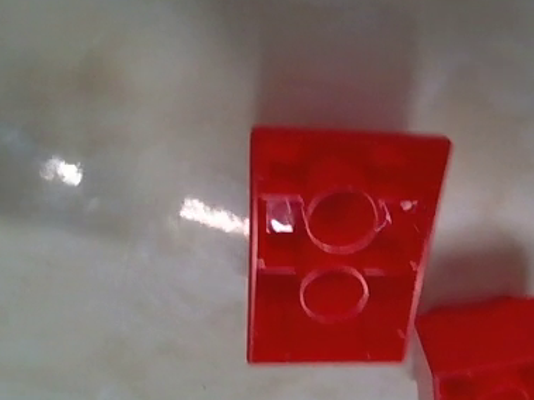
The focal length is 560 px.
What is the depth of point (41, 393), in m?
0.139
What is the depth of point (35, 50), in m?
0.096
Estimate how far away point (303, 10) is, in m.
0.097
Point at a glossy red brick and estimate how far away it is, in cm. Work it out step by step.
Position in the image: (341, 199)
Edge pixels: (251, 244), (427, 247)
Span in the image = √((427 − 251)² + (247 − 244)²) = 176 px
Actual span ≈ 3.1 cm
Depth = focal length × actual span ÷ span in the image = 560 × 3.1 ÷ 176 = 9.9 cm
